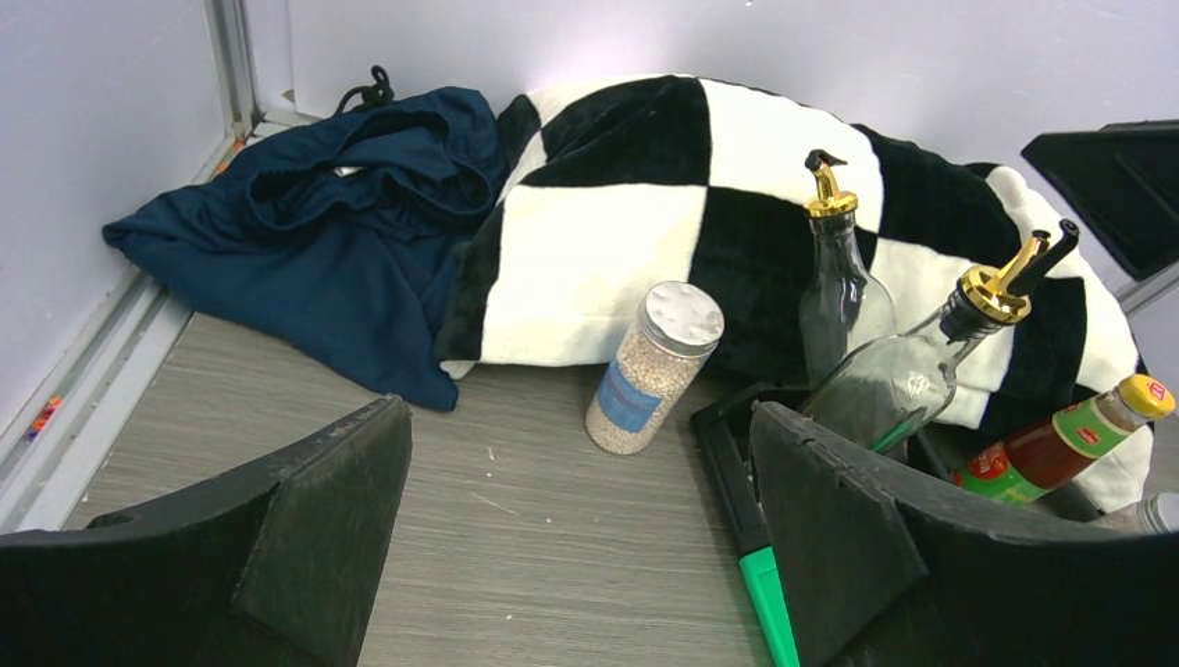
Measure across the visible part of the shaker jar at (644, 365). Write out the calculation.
True span ≈ 5.4 cm
Endpoints: (617, 352), (687, 386)
Span in the image = √((687 - 617)² + (386 - 352)²) = 78 px
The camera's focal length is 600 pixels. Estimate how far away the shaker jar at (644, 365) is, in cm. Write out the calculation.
Depth = focal length × true span / span in the image = 600 × 5.4 / 78 = 41.5 cm
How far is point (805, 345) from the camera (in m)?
0.441
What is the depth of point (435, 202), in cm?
57.9
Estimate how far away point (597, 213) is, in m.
0.446
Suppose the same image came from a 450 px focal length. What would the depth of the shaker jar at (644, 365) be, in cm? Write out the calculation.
Depth = focal length × true span / span in the image = 450 × 5.4 / 78 = 31.2 cm
